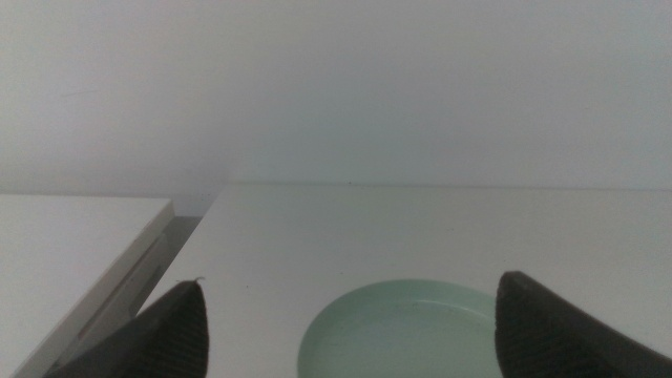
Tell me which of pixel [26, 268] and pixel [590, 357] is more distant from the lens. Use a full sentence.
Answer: When pixel [26, 268] and pixel [590, 357] are compared by camera distance, the farther is pixel [26, 268].
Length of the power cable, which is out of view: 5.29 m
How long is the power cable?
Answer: 5.29 m
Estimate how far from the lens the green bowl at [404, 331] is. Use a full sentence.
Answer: In camera coordinates, the green bowl at [404, 331] has a depth of 38.3 centimeters.
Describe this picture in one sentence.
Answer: A pale green, round dish sits on a plain light surface in front of a blank wall, with two dark gripper fingers reaching in from the bottom of the view.
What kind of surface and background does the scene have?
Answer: It is a plain, light-coloured flat surface with a bare pale wall behind it.
